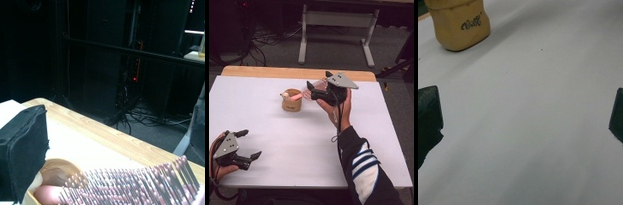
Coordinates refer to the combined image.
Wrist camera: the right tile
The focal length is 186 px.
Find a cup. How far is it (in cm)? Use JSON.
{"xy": [457, 23], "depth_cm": 24.4}
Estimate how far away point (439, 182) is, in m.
0.136
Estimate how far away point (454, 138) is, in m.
0.162
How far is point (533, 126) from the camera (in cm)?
15.9
